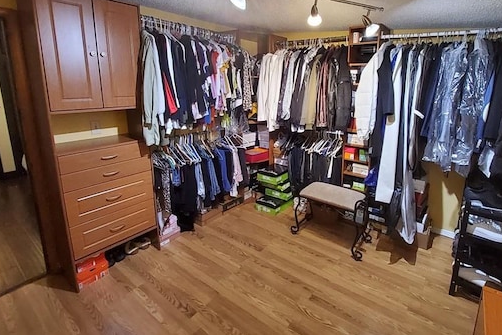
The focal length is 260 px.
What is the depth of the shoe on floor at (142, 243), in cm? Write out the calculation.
Endpoints: (132, 242), (151, 242)
True span ≈ 17.5 cm
Apparent span = 151 - 132 = 19 px
Distance from the camera = focal length × true span / apparent span = 260 × 17.5 / 19 = 239.5 cm
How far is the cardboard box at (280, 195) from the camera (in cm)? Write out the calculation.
Endpoints: (264, 192), (292, 197)
True span ≈ 34.9 cm
Apparent span = √((292 - 264)² + (197 - 192)²) = 28 px
Distance from the camera = focal length × true span / apparent span = 260 × 34.9 / 28 = 324.1 cm
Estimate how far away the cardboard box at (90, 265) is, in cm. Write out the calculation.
Endpoints: (76, 271), (107, 261)
True span ≈ 25.1 cm
Apparent span = √((107 - 76)² + (271 - 261)²) = 33 px
Distance from the camera = focal length × true span / apparent span = 260 × 25.1 / 33 = 197.8 cm
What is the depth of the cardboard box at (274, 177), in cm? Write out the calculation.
Endpoints: (256, 176), (288, 179)
True span ≈ 38.1 cm
Apparent span = √((288 - 256)² + (179 - 176)²) = 32 px
Distance from the camera = focal length × true span / apparent span = 260 × 38.1 / 32 = 309.6 cm
